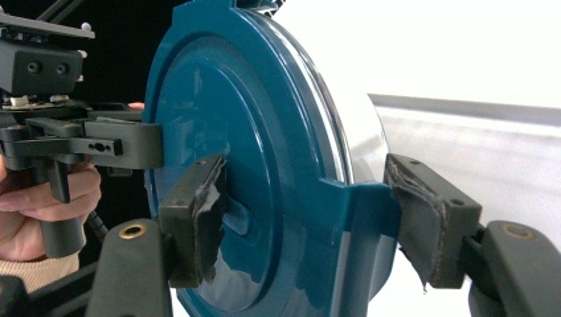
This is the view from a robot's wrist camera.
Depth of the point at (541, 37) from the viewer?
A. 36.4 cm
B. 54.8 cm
A.

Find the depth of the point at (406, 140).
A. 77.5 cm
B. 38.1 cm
B.

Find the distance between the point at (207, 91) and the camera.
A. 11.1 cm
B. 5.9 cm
A.

